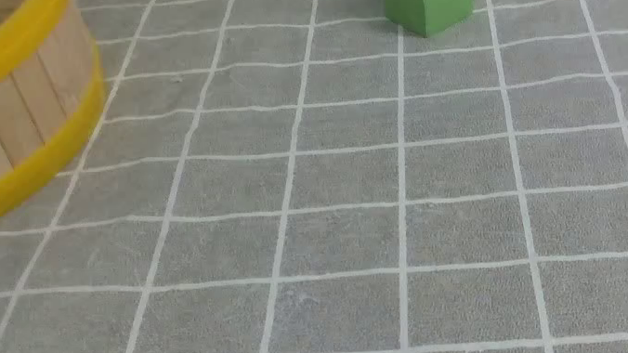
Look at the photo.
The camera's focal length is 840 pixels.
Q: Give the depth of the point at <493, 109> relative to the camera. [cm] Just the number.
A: 38.0
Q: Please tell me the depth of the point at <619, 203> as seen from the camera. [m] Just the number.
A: 0.319
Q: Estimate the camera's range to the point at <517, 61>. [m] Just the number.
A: 0.411
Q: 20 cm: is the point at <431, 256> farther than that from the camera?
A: Yes
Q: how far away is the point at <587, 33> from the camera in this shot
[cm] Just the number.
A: 42.1
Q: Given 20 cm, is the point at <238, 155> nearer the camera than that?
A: No
